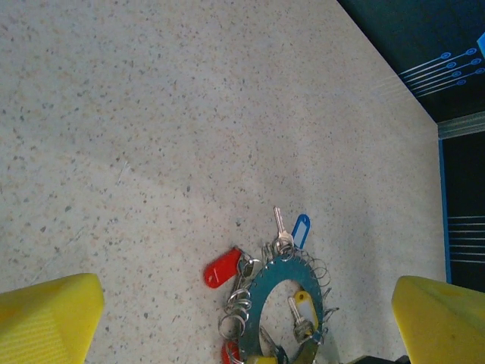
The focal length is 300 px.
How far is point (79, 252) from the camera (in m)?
0.198
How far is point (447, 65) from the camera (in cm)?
63.6
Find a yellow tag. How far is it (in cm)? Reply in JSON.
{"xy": [304, 300], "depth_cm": 33.8}
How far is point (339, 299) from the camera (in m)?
0.390
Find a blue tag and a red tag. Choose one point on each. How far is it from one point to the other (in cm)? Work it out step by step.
Blue tag: at (301, 230), depth ≈ 35.5 cm
Red tag: at (222, 268), depth ≈ 26.7 cm
Offset across the image ≈ 9.1 cm
Depth offset = 35.5 - 26.7 = 8.8 cm
Distance = √(offset across the image² + depth offset²) = √(9.1² + 8.8²) = 12.7 cm
